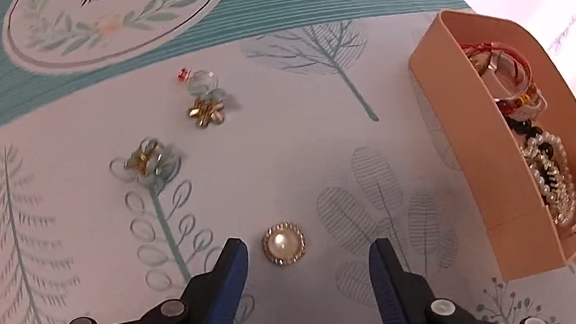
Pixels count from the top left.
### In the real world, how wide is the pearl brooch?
0.021 metres

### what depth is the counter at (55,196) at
0.129 metres

